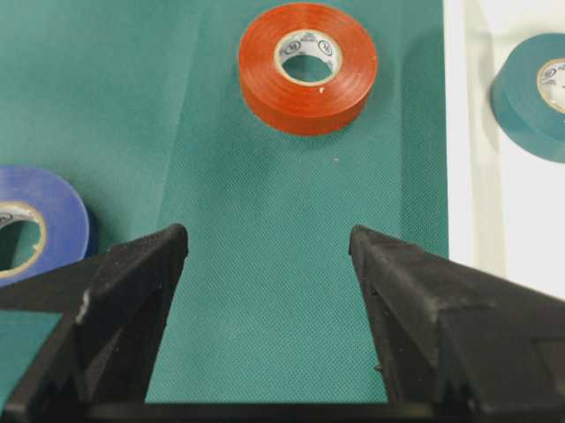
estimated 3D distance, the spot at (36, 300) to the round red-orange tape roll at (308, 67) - 256 mm
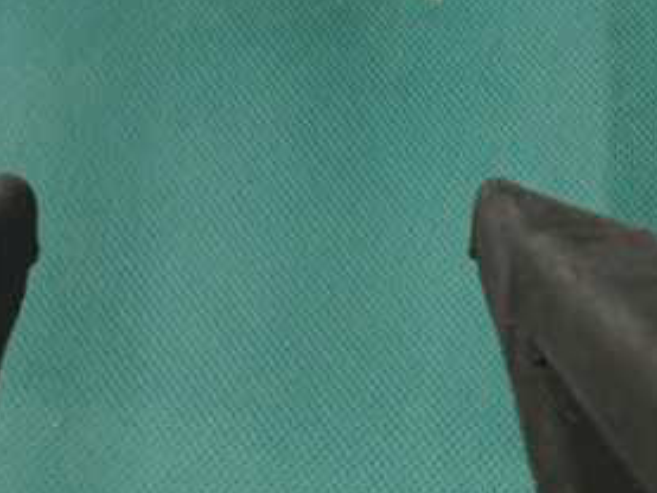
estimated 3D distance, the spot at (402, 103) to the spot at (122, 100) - 53 mm
